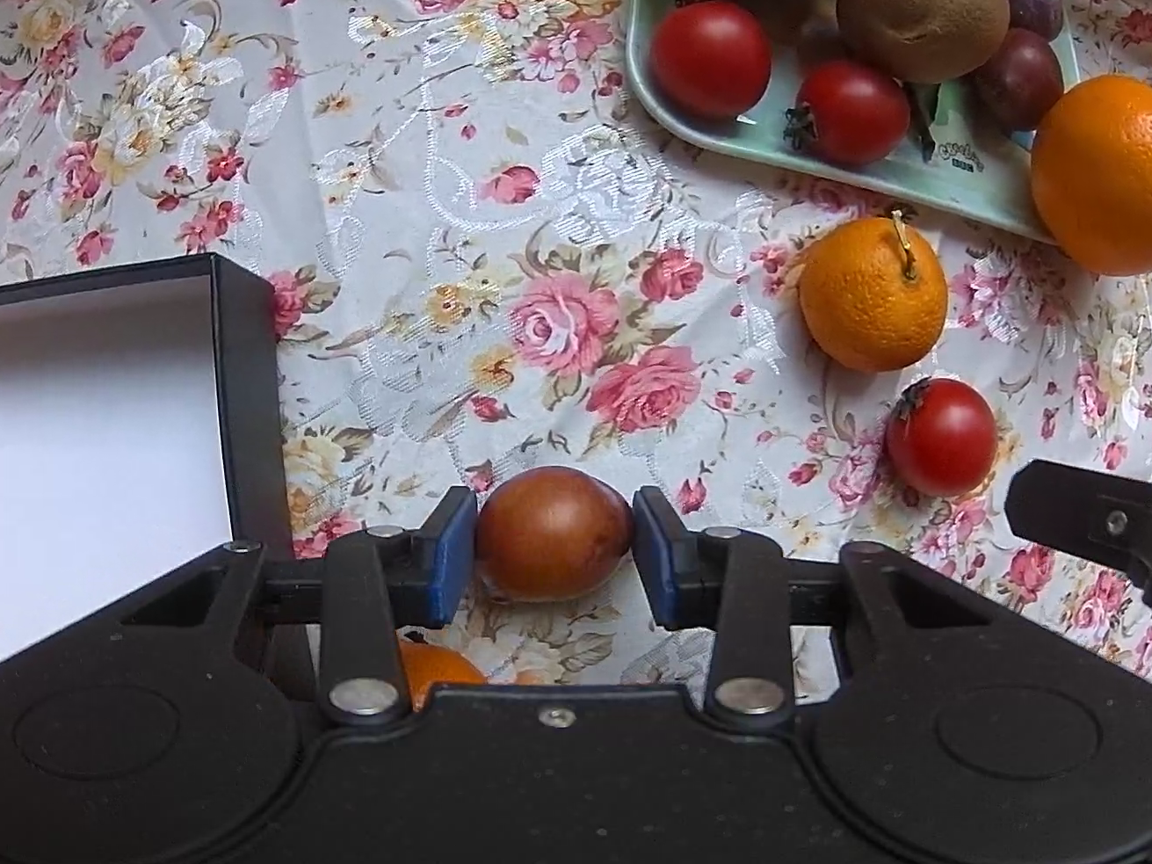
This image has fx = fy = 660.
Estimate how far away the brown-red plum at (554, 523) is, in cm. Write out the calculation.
Actual span ~ 3.0 cm
Edge pixels: (554, 467), (554, 601)
Span in pixels = 601 - 467 = 134 px
Depth = focal length * actual span / span in pixels = 660 * 3.0 / 134 = 14.8 cm
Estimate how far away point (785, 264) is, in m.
0.18
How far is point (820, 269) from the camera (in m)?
0.16
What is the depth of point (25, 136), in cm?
17.1
